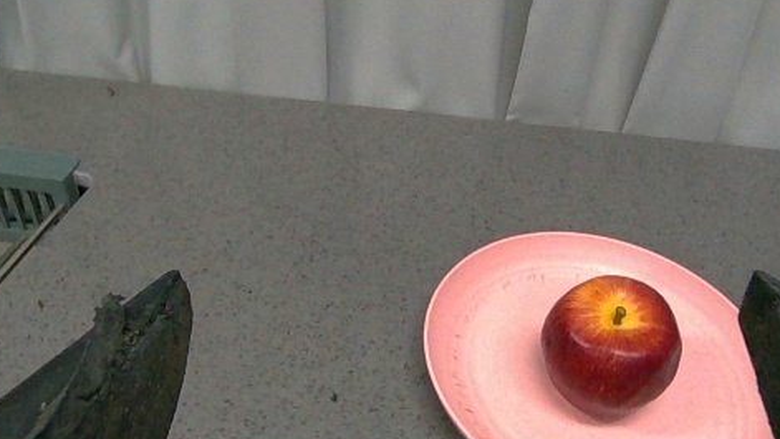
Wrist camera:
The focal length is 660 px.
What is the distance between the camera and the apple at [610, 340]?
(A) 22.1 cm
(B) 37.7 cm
B

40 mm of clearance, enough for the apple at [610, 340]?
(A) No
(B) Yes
A

